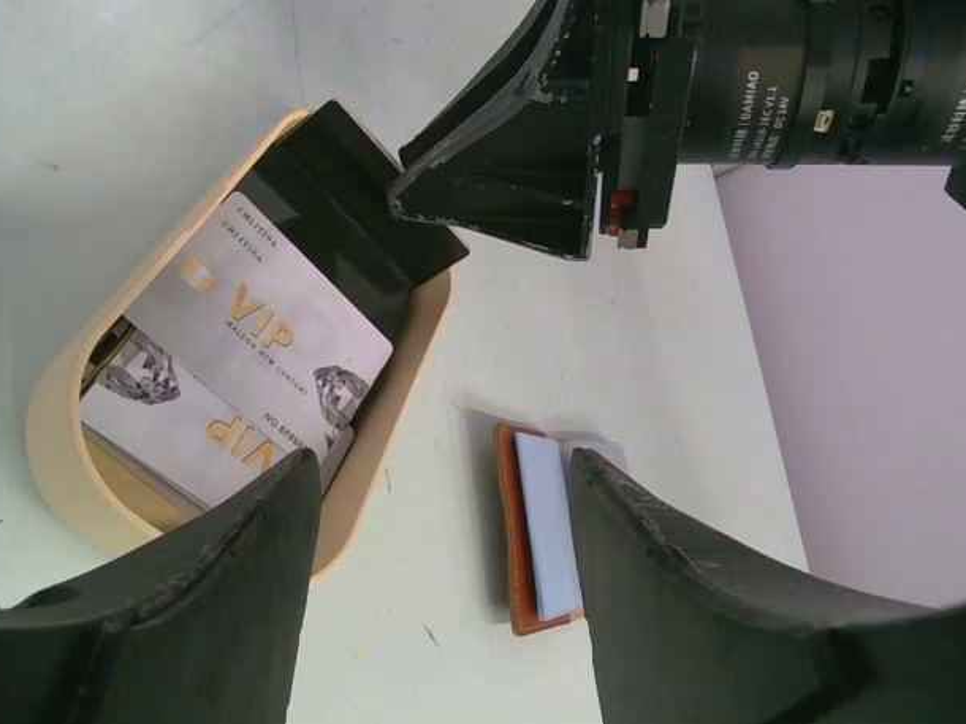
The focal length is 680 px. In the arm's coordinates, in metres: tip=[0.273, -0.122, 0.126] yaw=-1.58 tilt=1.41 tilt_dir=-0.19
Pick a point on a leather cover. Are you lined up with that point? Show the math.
Leather cover: at (528, 624)
Spot straight below the gripper: (172, 544)
Error right in the image ≈ 0.176 m
Error up in the image ≈ -0.012 m
Image right, in the arm's axes = (cos(yaw), sin(yaw)) = (cos(-1.58), sin(-1.58)) = (-0.009, -1.000)
Image up, in the arm's axes = (-sin(yaw), cos(yaw)) = (1.000, -0.009)
Move = error right · image right + error up · image up = 0.176 · (-0.009, -1.000) + (-0.012) · (1.000, -0.009) = (-0.014, -0.176) m
Target = tip + move = (0.273, -0.122) + (-0.014, -0.176) = (0.259, -0.298) m
Length of the move = √((-0.014)² + (-0.176)²) = 0.177 m
Lined up (within 0.02 m)? 0.177 ≥ 0.02, so no
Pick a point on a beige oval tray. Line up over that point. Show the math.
Beige oval tray: at (94, 491)
Spot straight below the gripper: (172, 544)
Error right in the image ≈ -0.042 m
Error up in the image ≈ 0.001 m
Image right, in the arm's axes = (cos(yaw), sin(yaw)) = (cos(-1.58), sin(-1.58)) = (-0.009, -1.000)
Image up, in the arm's axes = (-sin(yaw), cos(yaw)) = (1.000, -0.009)
Move = error right · image right + error up · image up = -0.042 · (-0.009, -1.000) + 0.001 · (1.000, -0.009) = (0.001, 0.042) m
Target = tip + move = (0.273, -0.122) + (0.001, 0.042) = (0.274, -0.080) m
Length of the move = √(0.001² + 0.042²) = 0.042 m
Lined up before moving (within 0.02 m)? 0.042 ≥ 0.02, so no
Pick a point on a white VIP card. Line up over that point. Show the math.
White VIP card: at (243, 309)
Spot straight below the gripper: (172, 544)
Error right in the image ≈ -0.005 m, after correcting for the viewing angle (in raw pixels, the point is right of the landing spot)
Error up in the image ≈ 0.074 m
Image right, in the arm's axes = (cos(yaw), sin(yaw)) = (cos(-1.58), sin(-1.58)) = (-0.009, -1.000)
Image up, in the arm's axes = (-sin(yaw), cos(yaw)) = (1.000, -0.009)
Move = error right · image right + error up · image up = -0.005 · (-0.009, -1.000) + 0.074 · (1.000, -0.009) = (0.074, 0.004) m
Target = tip + move = (0.273, -0.122) + (0.074, 0.004) = (0.347, -0.118) m
Length of the move = √(0.074² + 0.004²) = 0.074 m
Lined up before moving (within 0.02 m)? 0.074 ≥ 0.02, so no
